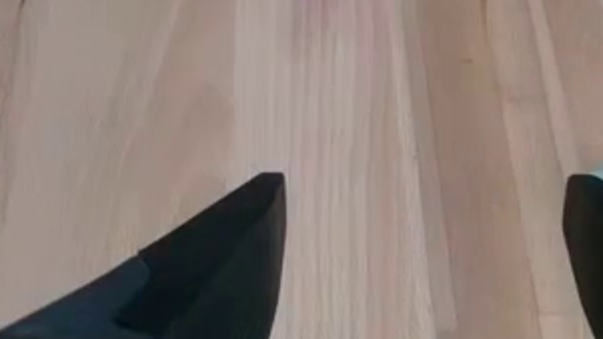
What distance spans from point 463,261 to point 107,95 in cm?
20.5

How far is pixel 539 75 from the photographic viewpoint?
16.26 inches

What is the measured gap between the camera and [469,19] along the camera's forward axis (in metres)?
0.422

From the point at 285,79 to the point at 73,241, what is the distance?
0.411ft

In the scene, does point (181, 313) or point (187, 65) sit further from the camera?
point (187, 65)

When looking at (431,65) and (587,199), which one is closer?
(587,199)

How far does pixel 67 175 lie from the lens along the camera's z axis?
0.299 m

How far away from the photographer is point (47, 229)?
289 millimetres

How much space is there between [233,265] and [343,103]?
258 mm

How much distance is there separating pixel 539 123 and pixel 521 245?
8.4 cm

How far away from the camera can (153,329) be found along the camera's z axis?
0.205ft

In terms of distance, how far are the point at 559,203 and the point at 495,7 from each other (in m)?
0.144

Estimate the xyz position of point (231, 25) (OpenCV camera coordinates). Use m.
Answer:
(-0.036, -0.077, 0.341)

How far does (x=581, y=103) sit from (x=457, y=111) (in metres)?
0.090

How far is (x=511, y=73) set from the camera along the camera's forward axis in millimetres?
409

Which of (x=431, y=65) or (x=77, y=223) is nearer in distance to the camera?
(x=77, y=223)

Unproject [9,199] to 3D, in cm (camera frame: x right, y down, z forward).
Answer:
(-12.4, 1.2, 29.1)

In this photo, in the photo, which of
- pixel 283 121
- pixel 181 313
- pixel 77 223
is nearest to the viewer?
pixel 181 313

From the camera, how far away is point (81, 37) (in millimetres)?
326

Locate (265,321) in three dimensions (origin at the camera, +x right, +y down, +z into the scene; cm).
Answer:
(-0.5, 2.2, 9.8)

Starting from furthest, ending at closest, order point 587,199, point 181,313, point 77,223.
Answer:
1. point 77,223
2. point 587,199
3. point 181,313

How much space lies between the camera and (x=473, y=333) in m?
0.342

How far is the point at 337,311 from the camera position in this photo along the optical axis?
291 mm
